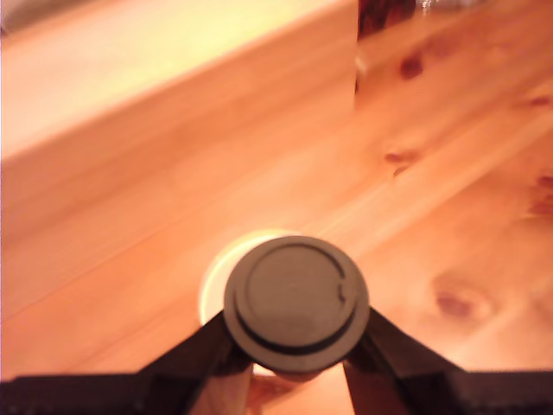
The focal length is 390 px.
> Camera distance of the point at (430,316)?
0.281 m
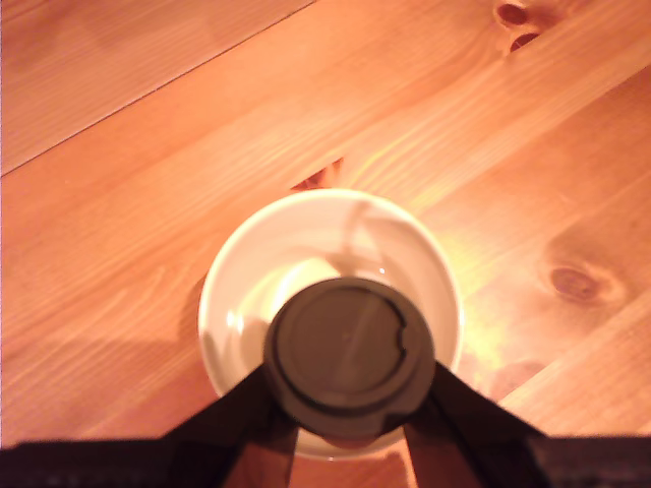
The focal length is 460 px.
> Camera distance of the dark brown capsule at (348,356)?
0.088 m
